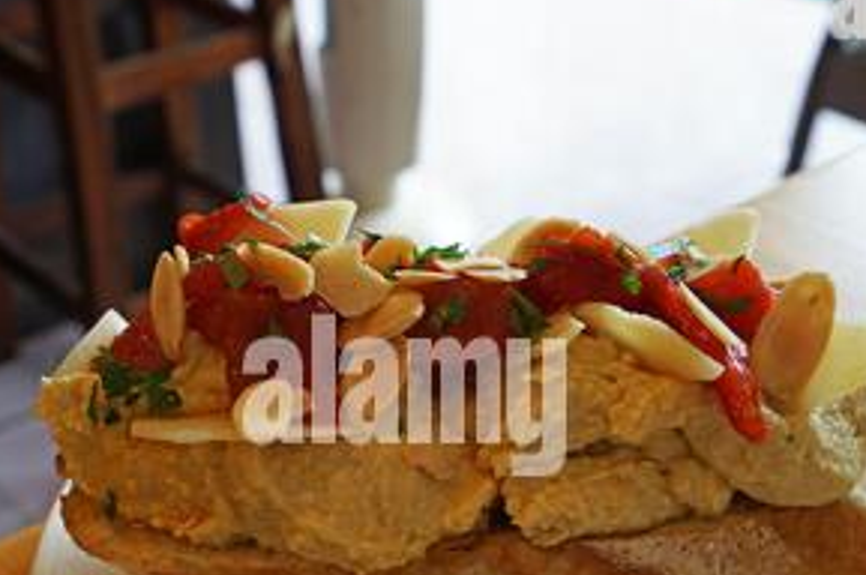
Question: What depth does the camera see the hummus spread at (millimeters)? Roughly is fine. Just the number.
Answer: 415

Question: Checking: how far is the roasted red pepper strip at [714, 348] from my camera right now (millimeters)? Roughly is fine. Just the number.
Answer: 415

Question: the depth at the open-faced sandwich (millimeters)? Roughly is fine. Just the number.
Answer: 414

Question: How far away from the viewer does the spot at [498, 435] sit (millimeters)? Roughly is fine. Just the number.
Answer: 411

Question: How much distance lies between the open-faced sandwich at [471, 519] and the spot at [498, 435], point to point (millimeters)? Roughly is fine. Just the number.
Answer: 16

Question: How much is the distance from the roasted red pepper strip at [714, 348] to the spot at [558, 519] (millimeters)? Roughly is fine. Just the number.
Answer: 43

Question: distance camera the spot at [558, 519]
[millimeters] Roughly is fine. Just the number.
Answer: 413

